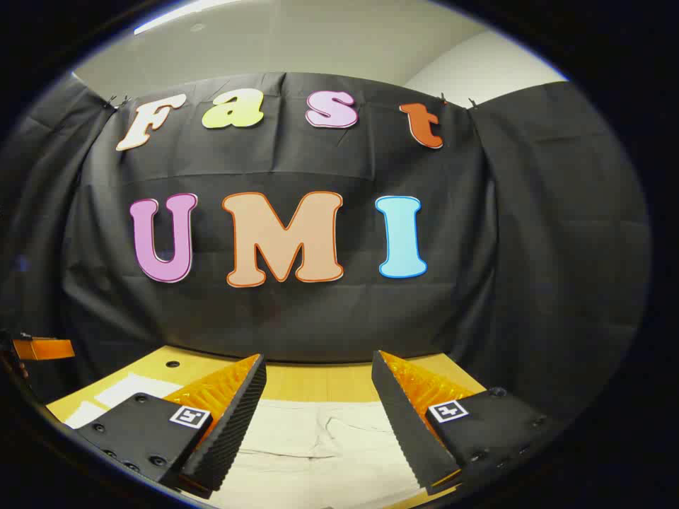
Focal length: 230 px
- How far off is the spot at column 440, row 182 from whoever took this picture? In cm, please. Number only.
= 74.1
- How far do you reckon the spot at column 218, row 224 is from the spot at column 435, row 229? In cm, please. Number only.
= 68.1
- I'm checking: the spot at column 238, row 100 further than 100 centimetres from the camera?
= nope
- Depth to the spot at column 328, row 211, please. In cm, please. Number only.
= 64.1
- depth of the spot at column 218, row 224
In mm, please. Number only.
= 569
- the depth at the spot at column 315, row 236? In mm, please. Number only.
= 630
